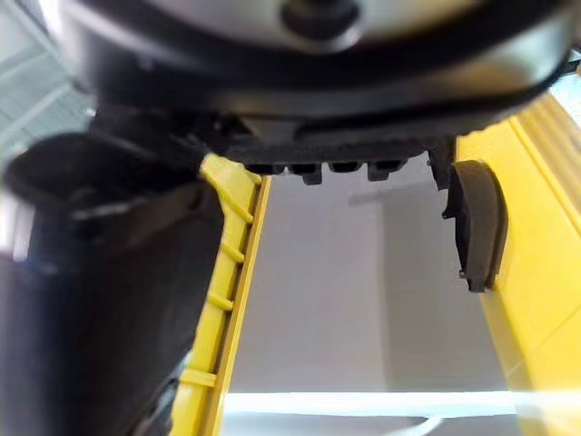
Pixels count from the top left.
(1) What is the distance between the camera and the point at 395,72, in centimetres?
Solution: 4.7 cm
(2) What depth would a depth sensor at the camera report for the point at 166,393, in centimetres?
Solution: 8.2 cm
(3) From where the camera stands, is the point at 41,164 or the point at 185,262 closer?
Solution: the point at 41,164
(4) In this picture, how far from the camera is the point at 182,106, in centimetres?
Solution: 5.2 cm
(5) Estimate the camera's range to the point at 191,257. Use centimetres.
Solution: 6.8 cm
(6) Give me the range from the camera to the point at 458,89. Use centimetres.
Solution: 4.9 cm
